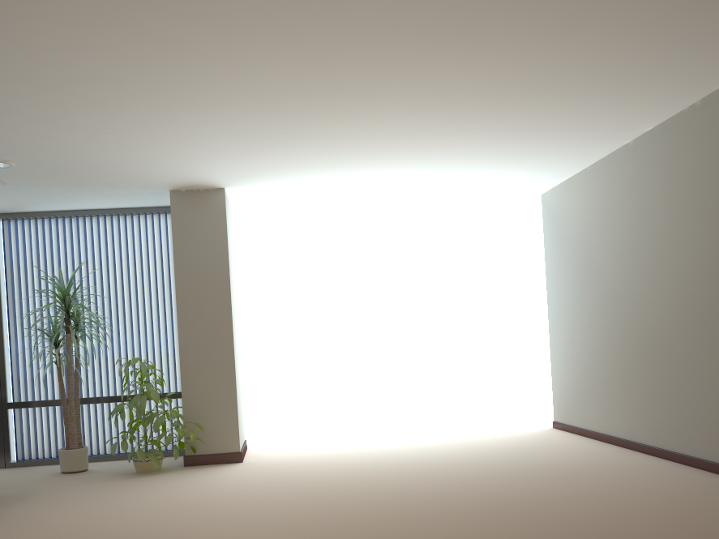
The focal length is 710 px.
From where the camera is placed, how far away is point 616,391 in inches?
296

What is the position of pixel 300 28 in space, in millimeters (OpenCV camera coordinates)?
(-342, -1366, 4266)

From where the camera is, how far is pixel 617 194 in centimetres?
747

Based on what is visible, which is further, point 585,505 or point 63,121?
point 63,121

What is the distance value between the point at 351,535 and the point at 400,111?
3.28m

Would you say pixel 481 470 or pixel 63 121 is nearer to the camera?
pixel 63 121

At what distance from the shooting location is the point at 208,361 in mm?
7777

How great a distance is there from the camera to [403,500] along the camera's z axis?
5.36m

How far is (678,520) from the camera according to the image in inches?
173

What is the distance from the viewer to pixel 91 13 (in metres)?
3.90

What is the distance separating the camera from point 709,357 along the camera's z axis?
5.90m

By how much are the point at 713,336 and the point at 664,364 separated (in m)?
0.81

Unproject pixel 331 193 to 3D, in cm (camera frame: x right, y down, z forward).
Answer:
(-33, -89, 864)

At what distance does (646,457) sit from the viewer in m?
6.69

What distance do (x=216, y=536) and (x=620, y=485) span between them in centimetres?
314

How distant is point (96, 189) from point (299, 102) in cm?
325

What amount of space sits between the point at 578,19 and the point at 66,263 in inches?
261

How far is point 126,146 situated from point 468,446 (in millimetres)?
4798

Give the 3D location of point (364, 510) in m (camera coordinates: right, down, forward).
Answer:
(0.04, 1.77, 5.10)

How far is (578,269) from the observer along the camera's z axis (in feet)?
27.7

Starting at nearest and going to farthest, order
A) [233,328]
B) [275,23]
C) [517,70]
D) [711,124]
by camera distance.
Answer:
[275,23], [517,70], [711,124], [233,328]

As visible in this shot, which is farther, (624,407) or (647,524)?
(624,407)

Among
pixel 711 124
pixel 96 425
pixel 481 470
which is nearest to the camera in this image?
pixel 711 124
